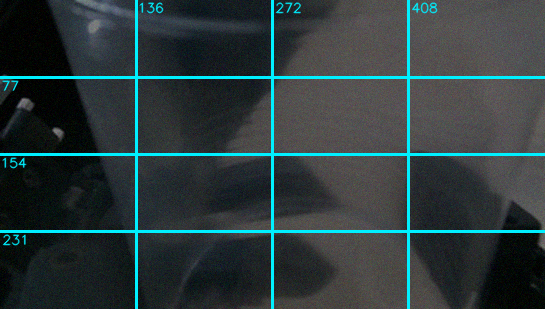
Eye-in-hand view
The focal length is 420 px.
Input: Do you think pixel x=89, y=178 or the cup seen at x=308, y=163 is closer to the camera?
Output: the cup seen at x=308, y=163
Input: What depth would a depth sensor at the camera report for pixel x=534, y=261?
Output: around 7.5 cm
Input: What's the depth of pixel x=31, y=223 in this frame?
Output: around 16.6 cm
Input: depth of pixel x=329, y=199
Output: around 6.2 cm
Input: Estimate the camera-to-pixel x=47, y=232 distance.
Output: around 17.0 cm
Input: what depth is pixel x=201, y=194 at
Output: around 6.2 cm
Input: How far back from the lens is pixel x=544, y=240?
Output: around 19.3 cm
